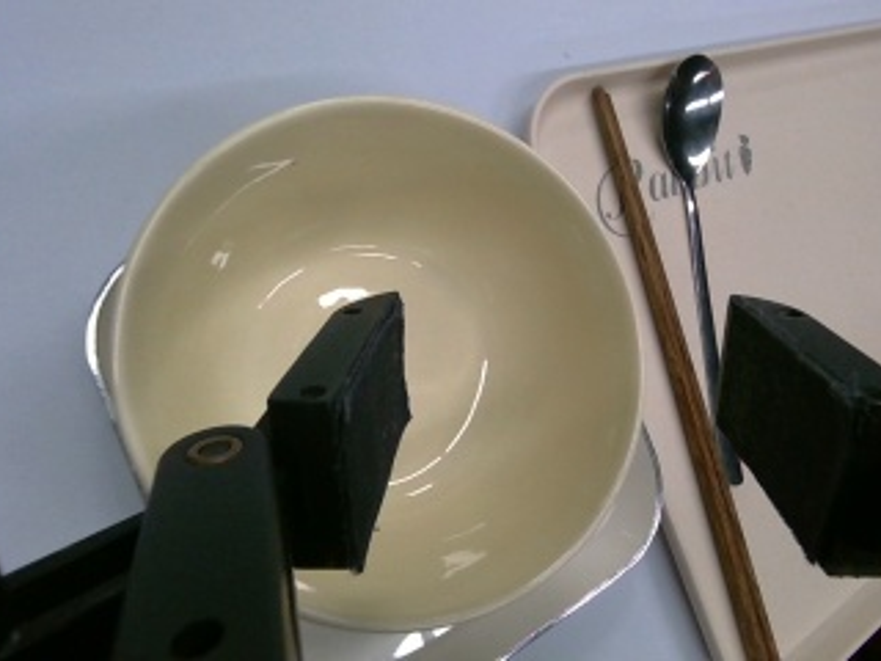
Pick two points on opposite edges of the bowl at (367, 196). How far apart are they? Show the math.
Real size ≈ 11.9 cm
Edges: (172, 187), (595, 522)
Apparent size = √((595 − 172)² + (522 − 187)²) = 540 px
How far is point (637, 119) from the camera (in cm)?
26.0
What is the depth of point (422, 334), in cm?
19.3
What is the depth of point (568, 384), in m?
0.17
